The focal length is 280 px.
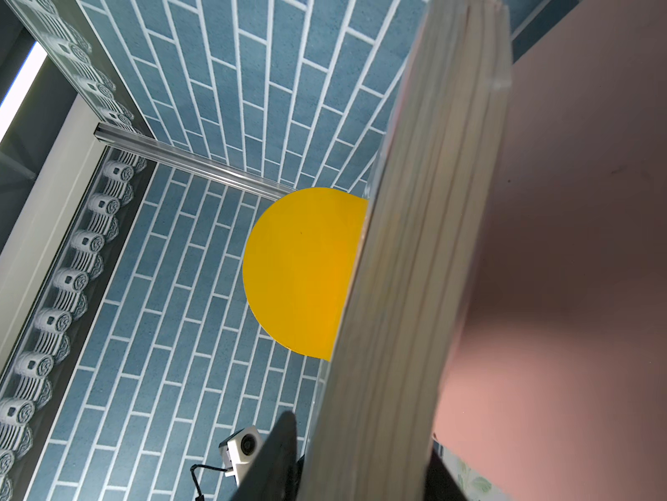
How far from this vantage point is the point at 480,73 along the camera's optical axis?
69 mm

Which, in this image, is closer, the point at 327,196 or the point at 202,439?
the point at 327,196

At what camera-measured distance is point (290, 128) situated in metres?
0.522

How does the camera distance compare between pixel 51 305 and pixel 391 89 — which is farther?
pixel 51 305

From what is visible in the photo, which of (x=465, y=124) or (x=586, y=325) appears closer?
(x=465, y=124)

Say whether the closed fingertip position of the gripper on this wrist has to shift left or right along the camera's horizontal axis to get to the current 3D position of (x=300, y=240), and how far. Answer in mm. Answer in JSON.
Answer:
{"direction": "left", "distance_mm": 42}

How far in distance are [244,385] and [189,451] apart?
0.503ft

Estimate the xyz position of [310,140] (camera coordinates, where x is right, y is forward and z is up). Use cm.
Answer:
(-4.2, 53.9, 19.2)

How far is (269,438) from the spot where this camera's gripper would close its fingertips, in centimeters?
2.4

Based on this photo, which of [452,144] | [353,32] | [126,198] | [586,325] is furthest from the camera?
[126,198]

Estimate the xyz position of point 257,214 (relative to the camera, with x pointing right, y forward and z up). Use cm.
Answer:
(-18.9, 71.9, 8.1)

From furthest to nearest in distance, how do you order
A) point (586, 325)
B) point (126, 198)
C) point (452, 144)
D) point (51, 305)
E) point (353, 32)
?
point (126, 198) → point (51, 305) → point (353, 32) → point (586, 325) → point (452, 144)

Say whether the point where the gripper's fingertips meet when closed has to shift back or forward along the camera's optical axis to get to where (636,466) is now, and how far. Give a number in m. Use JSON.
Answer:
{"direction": "back", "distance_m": 0.020}

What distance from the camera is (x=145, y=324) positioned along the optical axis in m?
0.597

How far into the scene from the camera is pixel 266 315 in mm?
334

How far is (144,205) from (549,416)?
2.482ft

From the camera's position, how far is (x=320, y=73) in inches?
15.70

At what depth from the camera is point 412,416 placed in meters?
0.065

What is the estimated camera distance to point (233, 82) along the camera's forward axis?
44.8 centimetres

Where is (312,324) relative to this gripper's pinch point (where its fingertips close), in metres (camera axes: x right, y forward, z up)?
(-0.026, 0.248, -0.031)

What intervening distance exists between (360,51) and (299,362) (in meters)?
0.586

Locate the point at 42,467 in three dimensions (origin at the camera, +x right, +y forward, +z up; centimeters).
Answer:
(-52.8, 50.8, -36.7)

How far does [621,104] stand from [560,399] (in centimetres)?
10.1

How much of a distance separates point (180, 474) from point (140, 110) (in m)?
0.680

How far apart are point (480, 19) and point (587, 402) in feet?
0.361

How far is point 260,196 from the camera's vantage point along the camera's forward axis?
2.392 ft

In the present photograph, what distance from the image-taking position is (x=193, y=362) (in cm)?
60.8
